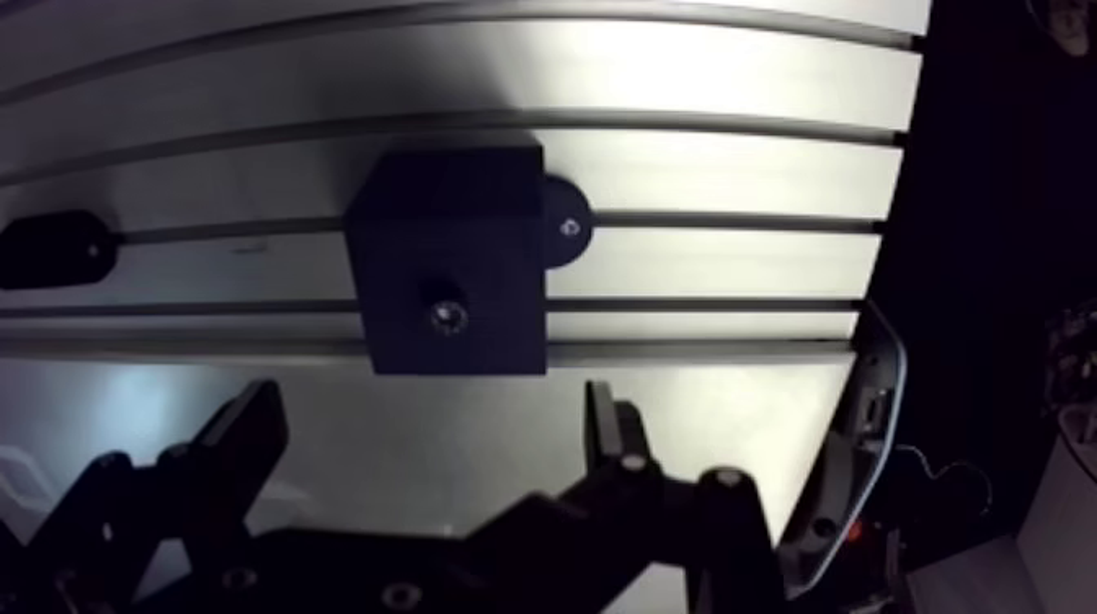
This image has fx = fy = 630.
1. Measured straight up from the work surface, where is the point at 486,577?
0.220 m
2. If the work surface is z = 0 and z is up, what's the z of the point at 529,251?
0.068 m
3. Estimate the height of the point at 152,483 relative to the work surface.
0.193 m
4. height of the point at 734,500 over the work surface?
0.198 m
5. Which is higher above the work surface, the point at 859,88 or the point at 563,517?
The point at 563,517
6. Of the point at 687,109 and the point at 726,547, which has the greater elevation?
The point at 726,547
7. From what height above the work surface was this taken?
0.271 m
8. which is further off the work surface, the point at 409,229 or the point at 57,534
The point at 57,534
